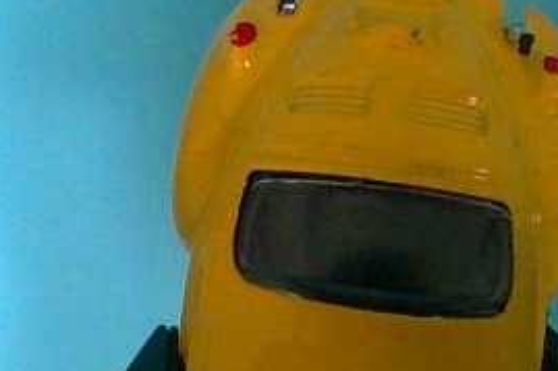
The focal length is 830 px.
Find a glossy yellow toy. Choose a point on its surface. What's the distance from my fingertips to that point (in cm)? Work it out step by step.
Where the fingertips would meet: at (331, 333), depth ≈ 10.2 cm
Glossy yellow toy: at (386, 156), depth ≈ 7.9 cm
Forward = object depth − fingertip depth = 7.9 − 10.2 = -2.3 cm
Right of the fingertips ≈ 0.3 cm
Down from the fingertips ≈ -2.2 cm
Total distance = √(forward² + right² + down²) = √((-2.3)² + 0.3² + (-2.2)²) = 3.2 cm
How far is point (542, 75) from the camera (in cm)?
8.9
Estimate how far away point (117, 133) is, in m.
0.173
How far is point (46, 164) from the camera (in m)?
0.177
